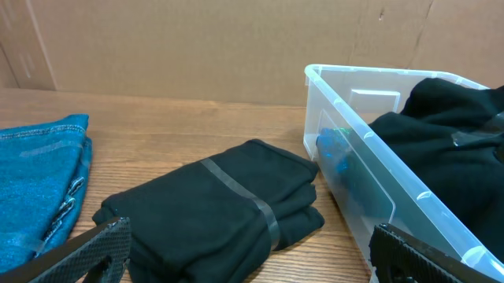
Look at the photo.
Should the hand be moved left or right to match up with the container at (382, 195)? right
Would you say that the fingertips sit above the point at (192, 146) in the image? no
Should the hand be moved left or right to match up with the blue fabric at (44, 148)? left
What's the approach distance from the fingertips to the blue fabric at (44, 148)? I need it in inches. around 8.6 in
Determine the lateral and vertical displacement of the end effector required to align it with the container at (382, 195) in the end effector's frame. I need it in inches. 4.7 in right, then 2.9 in down
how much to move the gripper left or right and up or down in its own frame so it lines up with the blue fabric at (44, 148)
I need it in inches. 10.5 in left, then 3.1 in down
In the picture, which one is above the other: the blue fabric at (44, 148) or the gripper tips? the blue fabric at (44, 148)
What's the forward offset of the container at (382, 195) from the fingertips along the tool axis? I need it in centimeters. around 11.6 cm
